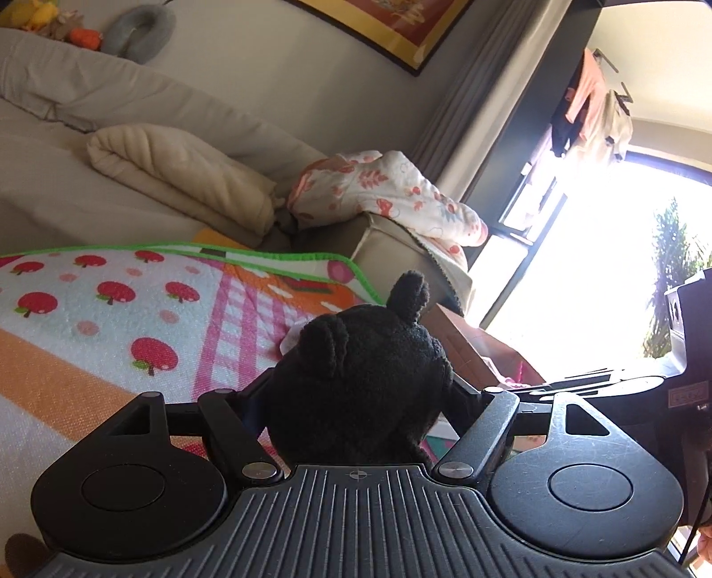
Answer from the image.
(1) Tell me the distance from the viewpoint to the spot at pixel (154, 166).
[1] 535 mm
[2] 248 mm
Solution: 1
(2) How far off is the spot at pixel (303, 75) from whoever took this picture?
[1] 489 mm
[2] 1076 mm
[3] 223 mm
[4] 101 mm
Solution: 2
(3) What's the depth to the spot at pixel (545, 349)?
[1] 2338 mm
[2] 5041 mm
Solution: 1
(4) Depth-wise, which is further back, the spot at pixel (266, 352) or the spot at pixel (420, 359)?
[1] the spot at pixel (266, 352)
[2] the spot at pixel (420, 359)
Solution: 1
(5) What's the camera depth reading for the spot at pixel (610, 225)?
[1] 3405 mm
[2] 5964 mm
[3] 1944 mm
Solution: 3
(6) If I'm looking through this camera, how far away is the spot at pixel (236, 261)?
[1] 370 mm
[2] 178 mm
Solution: 1
